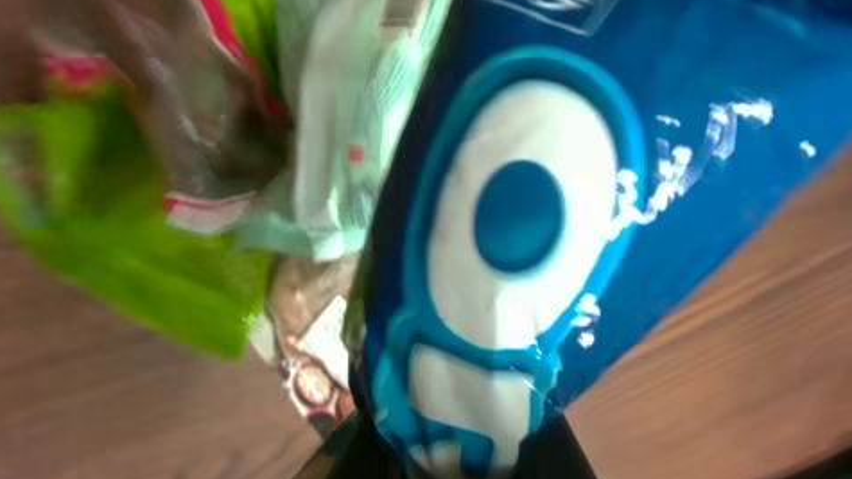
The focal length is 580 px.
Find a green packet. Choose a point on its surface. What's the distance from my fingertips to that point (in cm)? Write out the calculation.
Where the fingertips would meet: pixel (447, 416), depth: about 9.5 cm
Green packet: pixel (52, 156), depth: about 20.3 cm
Forward = object depth - fingertip depth = 20.3 - 9.5 = 10.8 cm
Right of the fingertips: about -14.0 cm
Down from the fingertips: about -5.2 cm
Total distance = sqrt(forward^2 + right^2 + down^2) = sqrt(10.8^2 + (-14.0)^2 + (-5.2)^2) = 18.4 cm
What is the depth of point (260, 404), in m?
0.314
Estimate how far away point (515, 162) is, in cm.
6.8
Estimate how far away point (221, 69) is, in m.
0.203
